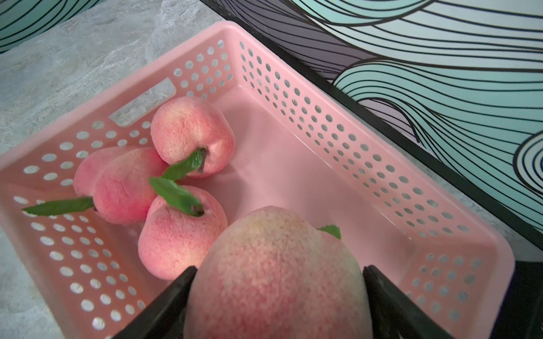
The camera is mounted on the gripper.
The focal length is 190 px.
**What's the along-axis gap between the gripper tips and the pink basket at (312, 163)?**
Approx. 6.4 in.

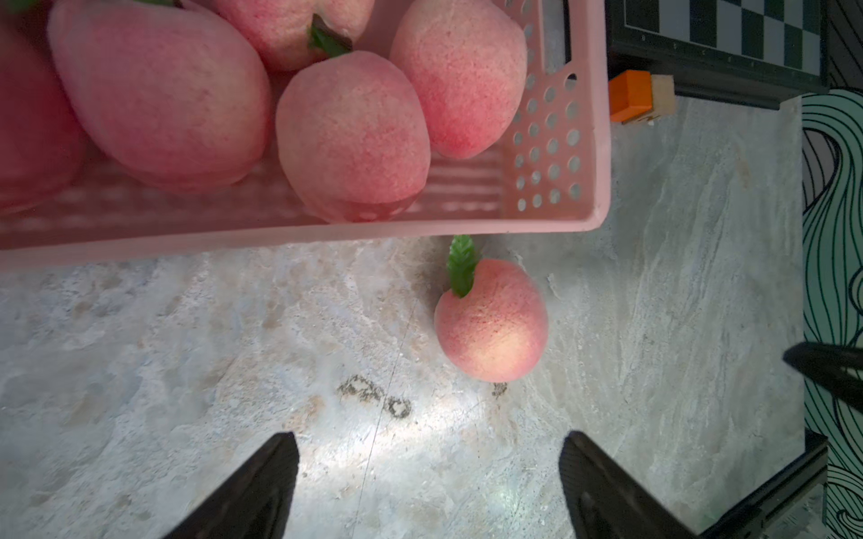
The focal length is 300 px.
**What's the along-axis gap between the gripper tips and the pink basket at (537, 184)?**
Approx. 5.9 in.

